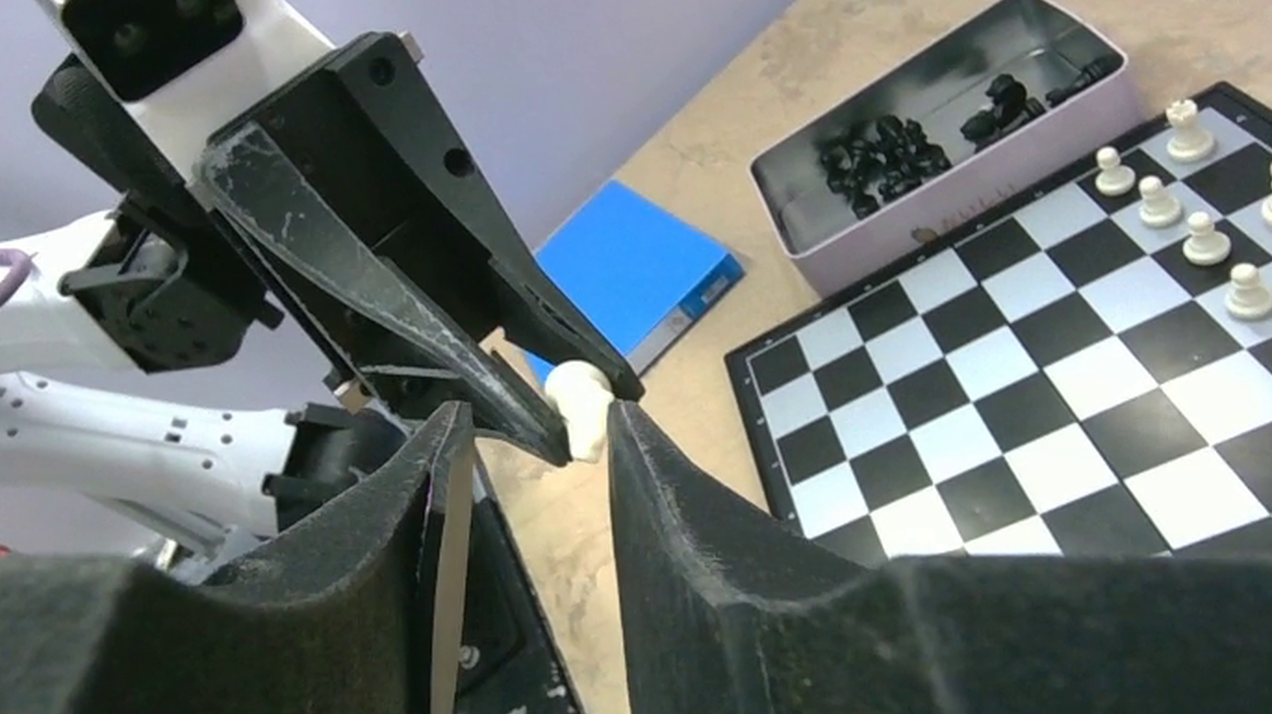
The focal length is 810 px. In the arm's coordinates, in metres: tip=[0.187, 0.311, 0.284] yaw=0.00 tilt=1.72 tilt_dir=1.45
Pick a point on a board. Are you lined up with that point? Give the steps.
Board: at (1020, 403)
Going straight down, the gripper lands: below the picture
Offset right in the picture ≈ 0.074 m
Offset up in the picture ≈ 0.148 m
Picture right, in the arm's axes = (cos(yaw), sin(yaw)) = (cos(0.00), sin(0.00)) = (1.000, 0.000)
Picture up, in the arm's axes = (-sin(yaw), cos(yaw)) = (0.000, 1.000)
Move = offset right × picture right + offset up × picture up = 0.074 × (1.000, 0.000) + 0.148 × (0.000, 1.000) = (0.074, 0.148) m
Target = tip + move = (0.187, 0.311) + (0.074, 0.148) = (0.261, 0.459) m
Length of the move = √(0.074² + 0.148²) = 0.165 m
Lined up (within 0.02 m)? 0.165 ≥ 0.02, so no
